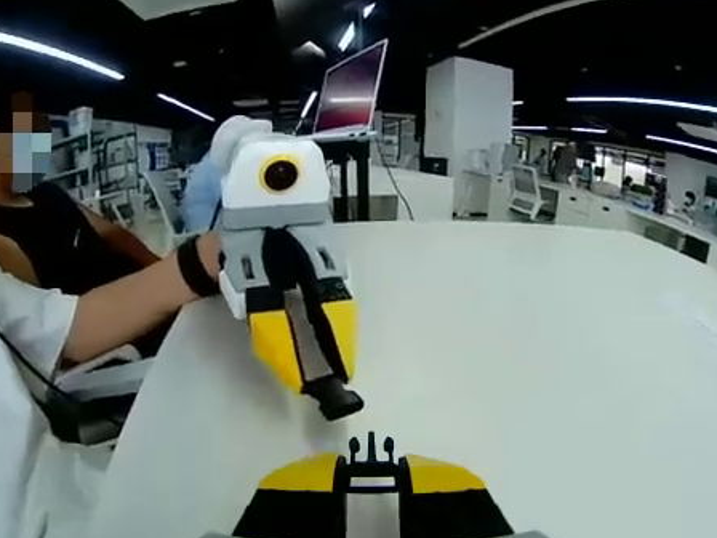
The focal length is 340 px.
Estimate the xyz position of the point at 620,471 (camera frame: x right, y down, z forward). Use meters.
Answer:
(0.134, 0.099, 0.110)

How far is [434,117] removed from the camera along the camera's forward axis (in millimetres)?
4849

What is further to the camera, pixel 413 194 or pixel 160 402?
pixel 413 194

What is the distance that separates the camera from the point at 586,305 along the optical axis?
301 millimetres

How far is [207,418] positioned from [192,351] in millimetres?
80

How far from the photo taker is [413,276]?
372 mm

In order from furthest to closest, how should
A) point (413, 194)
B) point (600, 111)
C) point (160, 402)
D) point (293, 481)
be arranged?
point (600, 111)
point (413, 194)
point (160, 402)
point (293, 481)

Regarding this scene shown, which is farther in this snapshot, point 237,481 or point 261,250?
point 261,250

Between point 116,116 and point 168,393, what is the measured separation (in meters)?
6.37

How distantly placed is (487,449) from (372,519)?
0.07 metres

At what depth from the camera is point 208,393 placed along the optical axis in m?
0.18

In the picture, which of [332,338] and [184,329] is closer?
[332,338]

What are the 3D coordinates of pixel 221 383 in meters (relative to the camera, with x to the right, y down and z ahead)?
(-0.088, 0.071, 0.195)

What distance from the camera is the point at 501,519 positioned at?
59 millimetres

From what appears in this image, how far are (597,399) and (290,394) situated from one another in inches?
7.74

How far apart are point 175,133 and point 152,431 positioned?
6.96 meters

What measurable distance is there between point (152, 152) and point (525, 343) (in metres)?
6.77

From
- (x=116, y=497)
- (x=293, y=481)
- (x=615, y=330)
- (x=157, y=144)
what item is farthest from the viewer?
(x=157, y=144)

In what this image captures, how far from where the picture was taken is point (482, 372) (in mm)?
204

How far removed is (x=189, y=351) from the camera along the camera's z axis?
229 millimetres

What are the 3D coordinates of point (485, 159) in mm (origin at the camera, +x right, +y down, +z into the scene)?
(1695, -1534, 4213)

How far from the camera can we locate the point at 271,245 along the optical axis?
0.22 meters

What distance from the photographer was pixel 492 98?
13.919 feet
